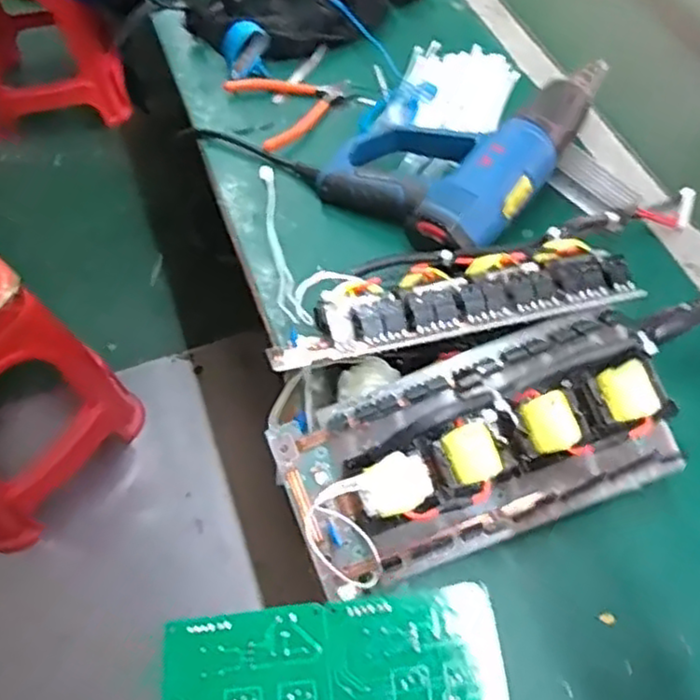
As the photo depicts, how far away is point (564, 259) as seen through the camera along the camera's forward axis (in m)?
0.572

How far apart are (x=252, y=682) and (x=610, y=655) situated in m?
0.268

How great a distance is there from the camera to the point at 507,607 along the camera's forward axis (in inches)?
20.39

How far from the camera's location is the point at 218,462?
1.478 meters

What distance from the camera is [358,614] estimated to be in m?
0.410

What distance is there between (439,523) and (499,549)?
0.051 metres

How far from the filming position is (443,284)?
55.7cm

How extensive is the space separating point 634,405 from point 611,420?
0.062 feet

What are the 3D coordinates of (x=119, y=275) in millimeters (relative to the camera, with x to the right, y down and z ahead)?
(-543, -175, 1661)

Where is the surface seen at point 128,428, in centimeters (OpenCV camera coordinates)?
(-43.9, 15.6, 139.4)

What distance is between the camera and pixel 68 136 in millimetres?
1859

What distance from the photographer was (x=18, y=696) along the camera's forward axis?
1281 millimetres

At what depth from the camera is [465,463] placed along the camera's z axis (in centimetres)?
50.5

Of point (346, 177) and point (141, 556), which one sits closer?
point (346, 177)

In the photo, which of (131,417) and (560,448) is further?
(131,417)

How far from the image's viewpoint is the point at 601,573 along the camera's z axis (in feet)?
1.750

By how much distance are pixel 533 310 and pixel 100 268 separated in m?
1.358

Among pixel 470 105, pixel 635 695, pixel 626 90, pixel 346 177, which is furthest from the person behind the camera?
pixel 626 90

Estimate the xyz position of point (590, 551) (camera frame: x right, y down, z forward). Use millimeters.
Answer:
(185, 155, 541)

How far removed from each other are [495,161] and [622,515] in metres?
0.336

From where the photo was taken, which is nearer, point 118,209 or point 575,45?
point 575,45

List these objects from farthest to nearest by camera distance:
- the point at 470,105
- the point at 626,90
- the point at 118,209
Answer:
the point at 118,209 → the point at 626,90 → the point at 470,105

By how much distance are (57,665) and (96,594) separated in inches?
5.43
